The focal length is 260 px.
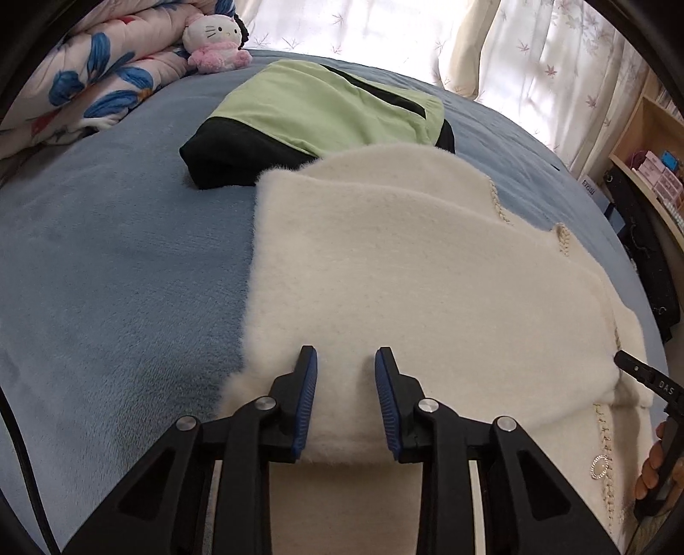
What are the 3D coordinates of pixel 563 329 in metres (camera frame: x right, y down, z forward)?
(0.179, 0.033, 0.152)

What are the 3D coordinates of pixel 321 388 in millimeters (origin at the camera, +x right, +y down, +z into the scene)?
(-8, 43, 109)

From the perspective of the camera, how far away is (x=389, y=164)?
190 mm

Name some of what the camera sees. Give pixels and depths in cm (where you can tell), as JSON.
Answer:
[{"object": "fluffy cream garment", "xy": [419, 290], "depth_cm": 14.8}, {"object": "blue bed", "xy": [107, 265]}, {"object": "plush cat toy", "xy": [213, 43]}, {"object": "floral quilt", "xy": [86, 86]}]

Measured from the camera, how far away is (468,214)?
184 millimetres

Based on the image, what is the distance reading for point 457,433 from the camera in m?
0.061

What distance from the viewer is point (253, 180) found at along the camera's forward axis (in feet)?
0.643

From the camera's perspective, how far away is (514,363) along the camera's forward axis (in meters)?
0.133

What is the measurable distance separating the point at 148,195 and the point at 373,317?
0.209 meters

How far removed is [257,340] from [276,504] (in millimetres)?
76

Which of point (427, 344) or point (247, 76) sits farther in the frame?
point (247, 76)

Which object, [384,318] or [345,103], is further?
[345,103]

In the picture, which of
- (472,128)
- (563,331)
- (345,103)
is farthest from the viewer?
(472,128)

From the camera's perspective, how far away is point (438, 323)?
139 mm

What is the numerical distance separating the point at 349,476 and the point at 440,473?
2.41 inches

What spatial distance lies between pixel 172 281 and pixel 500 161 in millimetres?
534

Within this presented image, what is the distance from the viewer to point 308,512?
0.270 feet

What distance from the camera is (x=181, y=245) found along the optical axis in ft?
0.502
